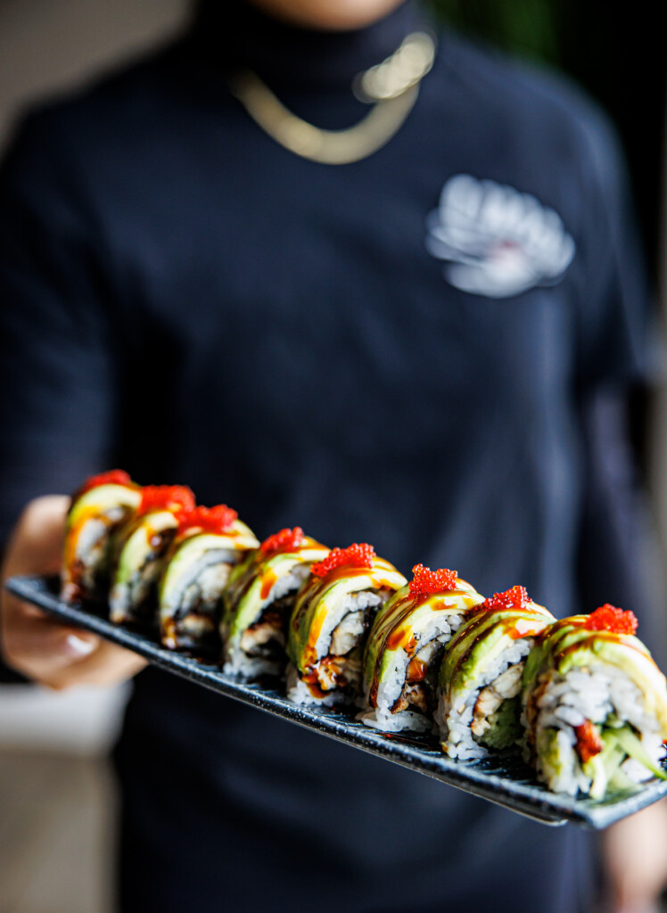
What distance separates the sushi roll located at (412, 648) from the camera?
Approx. 42.1 cm.
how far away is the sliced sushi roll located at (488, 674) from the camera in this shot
Approx. 40.7 cm.
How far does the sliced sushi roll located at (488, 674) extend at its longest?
Approx. 5.6 cm.
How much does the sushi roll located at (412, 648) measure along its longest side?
Approx. 5.5 cm.
